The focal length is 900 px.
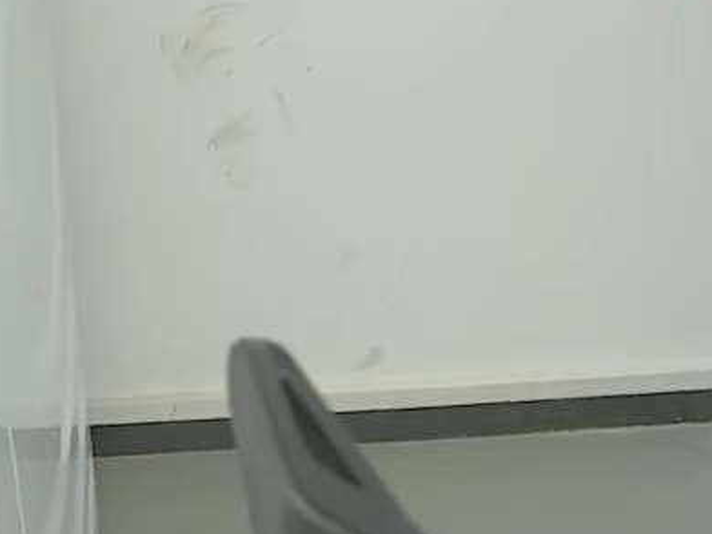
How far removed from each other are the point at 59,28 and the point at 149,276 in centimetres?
27.8

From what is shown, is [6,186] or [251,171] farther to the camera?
[251,171]

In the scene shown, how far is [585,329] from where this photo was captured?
1087 mm

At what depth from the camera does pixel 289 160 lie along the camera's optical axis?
945 mm

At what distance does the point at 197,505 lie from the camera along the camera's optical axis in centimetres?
96.8

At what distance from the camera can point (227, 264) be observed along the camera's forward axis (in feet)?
3.190

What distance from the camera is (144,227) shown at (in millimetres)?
939

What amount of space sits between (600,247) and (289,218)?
0.319 meters

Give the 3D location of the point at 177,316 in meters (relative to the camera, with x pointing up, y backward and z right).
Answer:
(-0.053, -0.984, -0.189)

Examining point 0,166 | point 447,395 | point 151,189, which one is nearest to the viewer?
point 0,166

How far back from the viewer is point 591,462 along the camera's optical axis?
1090mm

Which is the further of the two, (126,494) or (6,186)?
(126,494)

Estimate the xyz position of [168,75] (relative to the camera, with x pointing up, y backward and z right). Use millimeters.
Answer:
(191, -886, -179)

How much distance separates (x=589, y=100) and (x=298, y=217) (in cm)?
29.2

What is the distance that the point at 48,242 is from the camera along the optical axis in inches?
23.33

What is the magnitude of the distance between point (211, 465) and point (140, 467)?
0.082 m

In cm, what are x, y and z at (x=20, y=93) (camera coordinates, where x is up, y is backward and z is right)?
(10.3, -49.7, -18.7)

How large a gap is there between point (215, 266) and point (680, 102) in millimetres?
470

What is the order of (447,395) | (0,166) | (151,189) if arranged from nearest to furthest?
(0,166)
(151,189)
(447,395)

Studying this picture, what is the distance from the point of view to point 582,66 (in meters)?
0.980

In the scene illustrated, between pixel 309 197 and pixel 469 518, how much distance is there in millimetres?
365

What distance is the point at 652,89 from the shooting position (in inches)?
39.61
